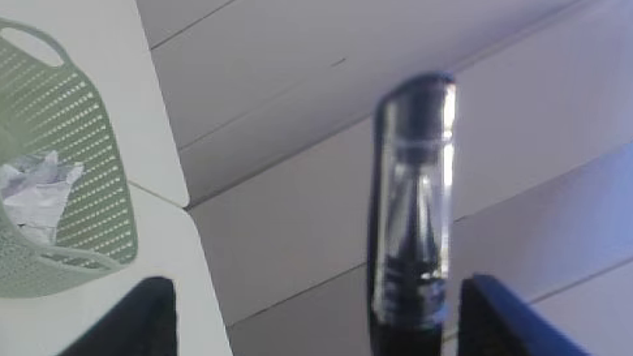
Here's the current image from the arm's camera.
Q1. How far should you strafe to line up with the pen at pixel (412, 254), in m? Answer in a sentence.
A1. Measured sideways from the fingers, the position of the pen at pixel (412, 254) is 0.012 meters right.

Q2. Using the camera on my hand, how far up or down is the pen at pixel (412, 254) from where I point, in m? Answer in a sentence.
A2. Viewed through the wrist-mounted camera, the pen at pixel (412, 254) is displaced vertically from the gripper's boresight by 0.028 meters up.

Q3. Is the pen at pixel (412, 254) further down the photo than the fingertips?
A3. No.

